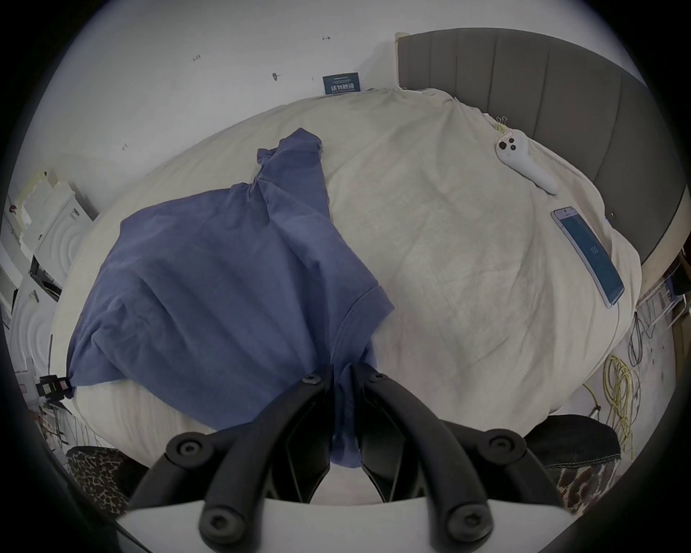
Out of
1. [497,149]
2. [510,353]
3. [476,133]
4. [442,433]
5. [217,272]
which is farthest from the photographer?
[476,133]

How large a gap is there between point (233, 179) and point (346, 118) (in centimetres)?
28.8

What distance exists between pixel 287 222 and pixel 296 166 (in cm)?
10.8

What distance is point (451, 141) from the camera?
0.859ft

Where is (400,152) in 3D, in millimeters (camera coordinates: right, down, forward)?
(79, -180, 254)

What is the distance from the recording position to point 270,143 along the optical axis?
1.159 ft

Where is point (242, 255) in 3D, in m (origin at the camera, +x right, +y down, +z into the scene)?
(-0.107, -0.022, 0.192)

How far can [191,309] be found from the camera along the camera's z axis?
0.533ft

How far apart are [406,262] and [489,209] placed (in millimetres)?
130

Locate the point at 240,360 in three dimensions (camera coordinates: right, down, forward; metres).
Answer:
(-0.083, 0.066, 0.139)

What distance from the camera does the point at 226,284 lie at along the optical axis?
176 millimetres

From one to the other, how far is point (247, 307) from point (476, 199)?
0.266m

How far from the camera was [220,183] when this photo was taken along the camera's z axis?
0.293 metres

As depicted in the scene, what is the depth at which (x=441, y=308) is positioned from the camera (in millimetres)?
141

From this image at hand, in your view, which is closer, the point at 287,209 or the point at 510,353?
the point at 510,353

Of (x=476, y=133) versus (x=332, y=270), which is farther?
(x=476, y=133)

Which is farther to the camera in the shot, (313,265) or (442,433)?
(313,265)

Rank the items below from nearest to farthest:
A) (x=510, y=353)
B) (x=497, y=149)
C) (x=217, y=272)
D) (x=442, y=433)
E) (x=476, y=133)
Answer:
1. (x=442, y=433)
2. (x=510, y=353)
3. (x=217, y=272)
4. (x=497, y=149)
5. (x=476, y=133)

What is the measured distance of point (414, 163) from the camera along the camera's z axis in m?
0.236

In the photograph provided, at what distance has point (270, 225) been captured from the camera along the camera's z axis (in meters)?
0.201

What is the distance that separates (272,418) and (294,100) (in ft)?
3.855

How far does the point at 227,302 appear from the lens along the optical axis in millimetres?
165

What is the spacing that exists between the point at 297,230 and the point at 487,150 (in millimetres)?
343
